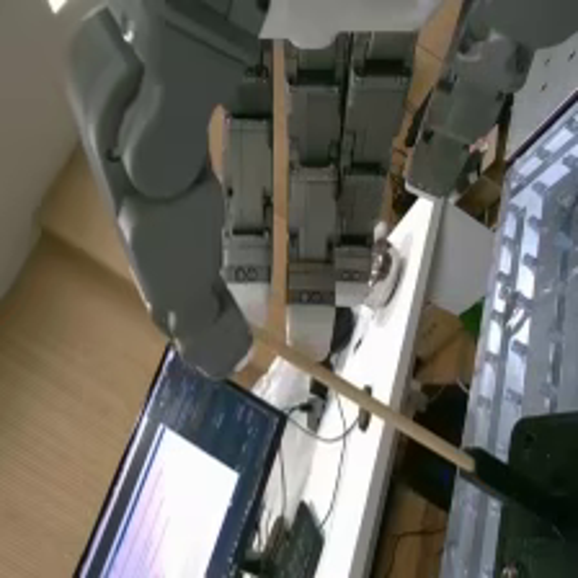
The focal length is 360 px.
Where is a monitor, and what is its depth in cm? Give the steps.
Location: (184, 501)
Edge pixels: (123, 461), (257, 516)
Size in the image = sqrt((257 - 123)^2 + (516 - 461)^2) = 145 px
Actual size: about 32.5 cm
Distance from the camera = focal length * actual size / size in the image = 360 * 32.5 / 145 = 80.7 cm
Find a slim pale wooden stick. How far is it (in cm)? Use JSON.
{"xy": [421, 437], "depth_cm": 15.0}
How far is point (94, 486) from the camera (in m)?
2.25
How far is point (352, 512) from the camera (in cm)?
52.4
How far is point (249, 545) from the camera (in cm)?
98.7
